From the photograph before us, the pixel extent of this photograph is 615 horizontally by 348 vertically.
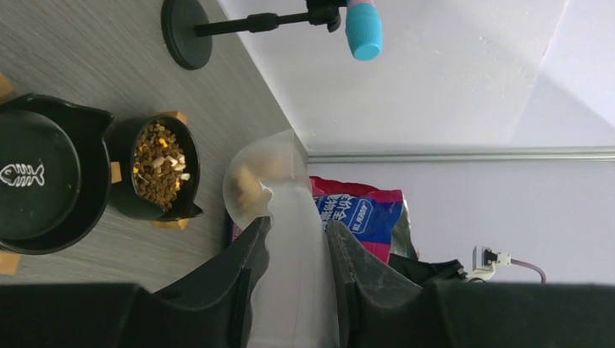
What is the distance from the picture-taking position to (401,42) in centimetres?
73.5

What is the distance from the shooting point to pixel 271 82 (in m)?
0.868

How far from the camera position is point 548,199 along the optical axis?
3.256 feet

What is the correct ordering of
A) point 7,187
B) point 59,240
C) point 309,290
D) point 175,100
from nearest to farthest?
point 309,290 < point 7,187 < point 59,240 < point 175,100

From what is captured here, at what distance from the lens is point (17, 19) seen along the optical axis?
0.317 m

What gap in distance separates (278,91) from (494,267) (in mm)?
605

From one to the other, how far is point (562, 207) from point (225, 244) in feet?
3.680

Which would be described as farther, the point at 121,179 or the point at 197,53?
the point at 197,53

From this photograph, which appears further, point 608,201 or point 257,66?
point 608,201

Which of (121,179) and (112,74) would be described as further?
(112,74)

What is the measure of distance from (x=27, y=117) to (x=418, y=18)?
62.8cm

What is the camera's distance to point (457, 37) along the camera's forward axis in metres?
0.712

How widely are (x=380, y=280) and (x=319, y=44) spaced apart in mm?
742

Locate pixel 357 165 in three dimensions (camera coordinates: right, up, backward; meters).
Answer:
(0.161, 0.027, -1.180)

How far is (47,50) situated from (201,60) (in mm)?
249

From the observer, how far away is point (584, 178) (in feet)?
3.263

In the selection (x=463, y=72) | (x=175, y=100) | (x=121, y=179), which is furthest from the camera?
(x=463, y=72)

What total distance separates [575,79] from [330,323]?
92.4 cm

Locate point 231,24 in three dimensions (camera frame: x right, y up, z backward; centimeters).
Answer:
(-10.9, 21.4, -52.1)

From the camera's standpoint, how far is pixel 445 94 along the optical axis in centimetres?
87.2

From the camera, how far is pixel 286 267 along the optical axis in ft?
0.396

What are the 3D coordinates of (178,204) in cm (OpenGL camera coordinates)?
(-16.8, -4.0, -47.2)

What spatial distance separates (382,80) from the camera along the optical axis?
33.22 inches
